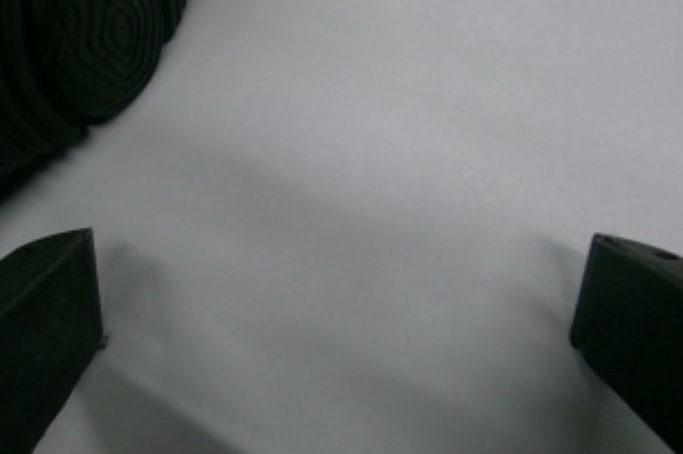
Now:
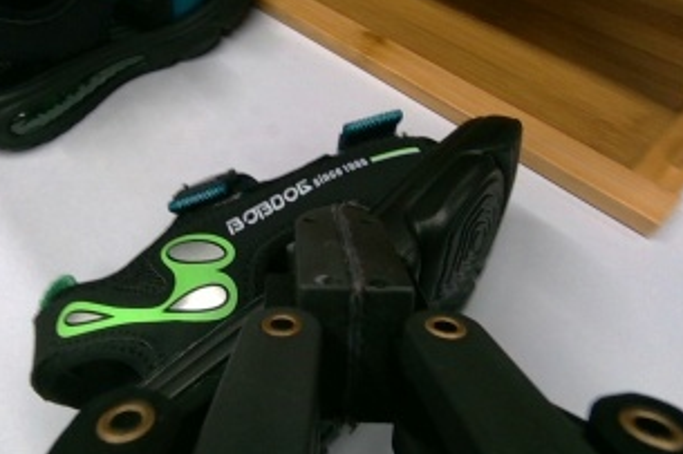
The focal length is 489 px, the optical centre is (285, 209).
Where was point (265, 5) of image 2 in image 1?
out of view
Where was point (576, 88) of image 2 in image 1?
out of view
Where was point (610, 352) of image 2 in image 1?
[374, 67]
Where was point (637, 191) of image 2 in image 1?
out of view
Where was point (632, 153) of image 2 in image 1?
out of view
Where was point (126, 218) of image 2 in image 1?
out of view
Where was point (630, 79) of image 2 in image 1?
out of view
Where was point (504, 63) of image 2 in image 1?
out of view
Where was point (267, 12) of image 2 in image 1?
out of view
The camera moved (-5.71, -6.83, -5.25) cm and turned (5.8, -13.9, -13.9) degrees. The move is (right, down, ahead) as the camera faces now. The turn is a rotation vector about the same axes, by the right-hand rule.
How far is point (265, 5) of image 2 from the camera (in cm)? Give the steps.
Match in image 1: out of view, so can't triangulate
Depth ≈ 30.9 cm
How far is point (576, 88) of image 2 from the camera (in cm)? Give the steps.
Match in image 1: out of view, so can't triangulate
Depth ≈ 24.5 cm
